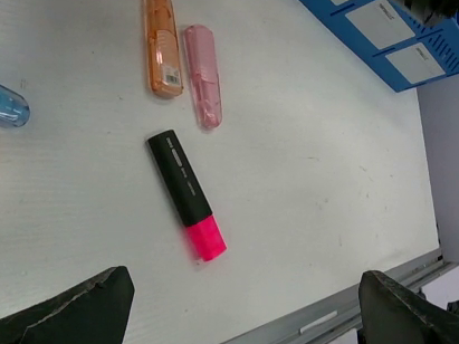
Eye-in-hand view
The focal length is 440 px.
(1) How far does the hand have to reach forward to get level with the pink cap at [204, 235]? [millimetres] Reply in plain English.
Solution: Along the gripper's pointing direction, the pink cap at [204, 235] lies ahead of the fingertips by 132 millimetres.
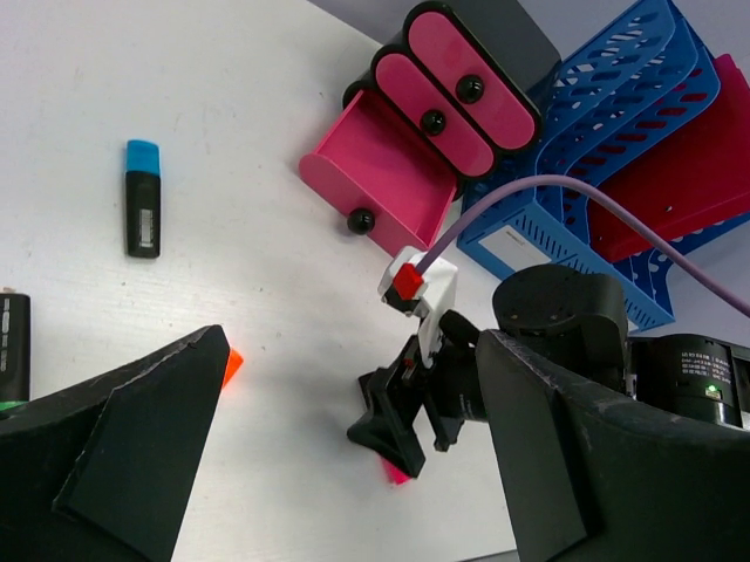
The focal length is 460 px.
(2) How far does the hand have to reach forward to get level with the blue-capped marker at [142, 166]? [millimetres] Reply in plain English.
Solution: Along the gripper's pointing direction, the blue-capped marker at [142, 166] lies ahead of the fingertips by 237 millimetres.
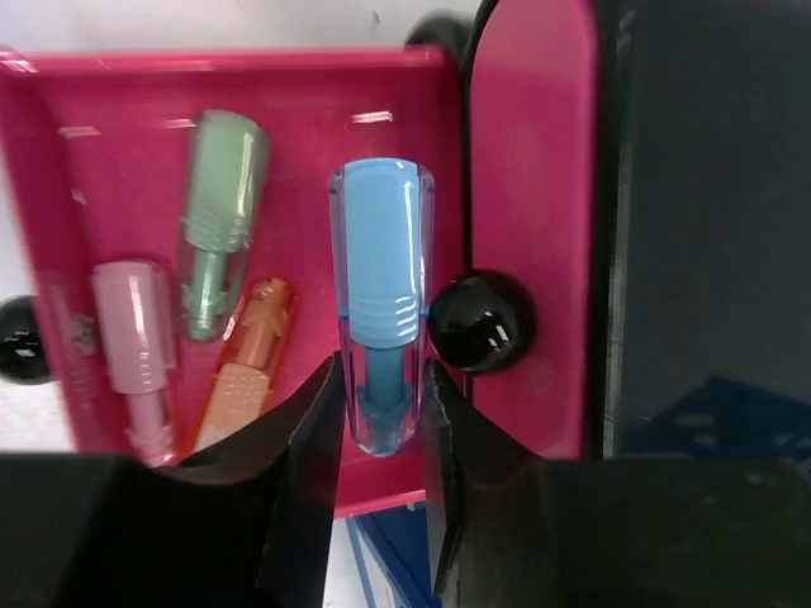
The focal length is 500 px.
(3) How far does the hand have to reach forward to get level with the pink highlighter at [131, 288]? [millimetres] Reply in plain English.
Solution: Along the gripper's pointing direction, the pink highlighter at [131, 288] lies ahead of the fingertips by 33 millimetres.
